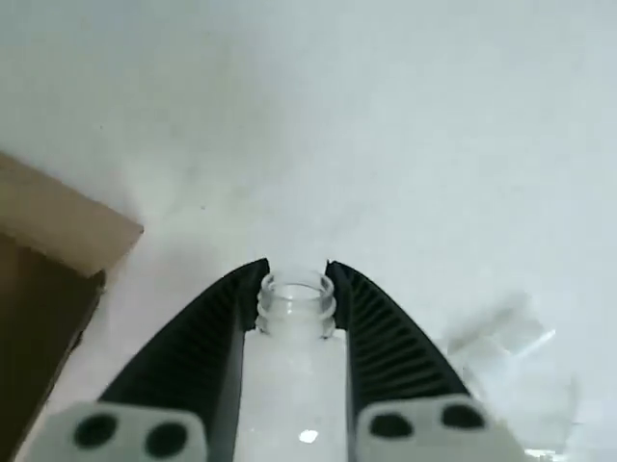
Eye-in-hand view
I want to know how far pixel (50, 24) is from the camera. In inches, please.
about 5.7 inches
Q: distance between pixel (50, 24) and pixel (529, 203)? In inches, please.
about 7.5 inches
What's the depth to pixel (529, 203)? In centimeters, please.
about 18.1 centimeters
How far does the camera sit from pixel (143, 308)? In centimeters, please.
about 16.4 centimeters
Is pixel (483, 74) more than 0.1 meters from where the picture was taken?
yes
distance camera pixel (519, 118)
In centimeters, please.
about 17.4 centimeters
